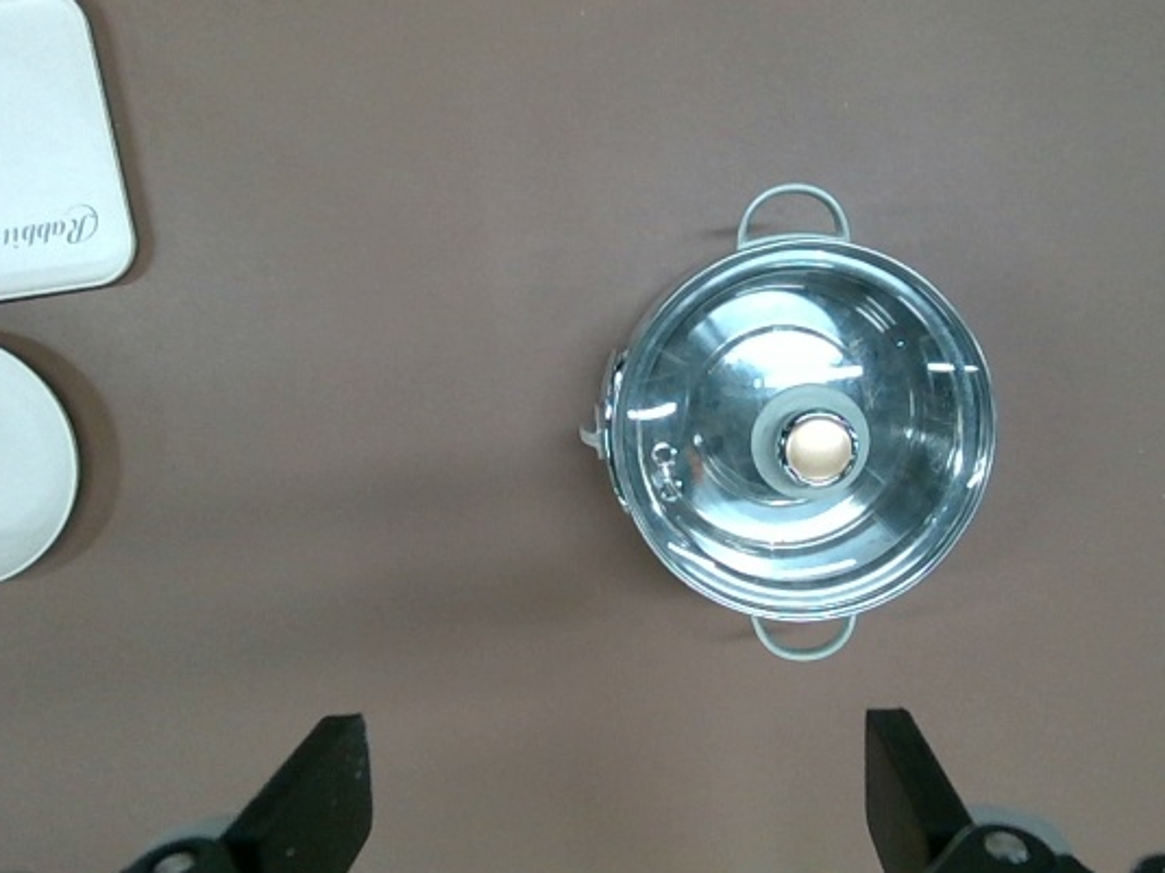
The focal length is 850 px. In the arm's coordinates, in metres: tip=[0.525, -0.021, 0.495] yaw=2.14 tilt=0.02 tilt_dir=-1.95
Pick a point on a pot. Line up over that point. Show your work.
Pot: at (791, 432)
Spot straight below the gripper: (658, 447)
Error right in the picture ≈ 0.077 m
Error up in the picture ≈ 0.021 m
Picture right, in the arm's axes = (cos(yaw), sin(yaw)) = (cos(2.14), sin(2.14)) = (-0.539, 0.842)
Picture up, in the arm's axes = (-sin(yaw), cos(yaw)) = (-0.842, -0.539)
Move = error right * picture right + error up * picture up = 0.077 * (-0.539, 0.842) + 0.021 * (-0.842, -0.539) = (-0.059, 0.054) m
Target = tip + move = (0.525, -0.021) + (-0.059, 0.054) = (0.466, 0.033) m
Distance to move = sqrt((-0.059)^2 + 0.054^2) = 0.080 m
Lined up before moving (within 0.02 m)? 0.080 >= 0.02, so no
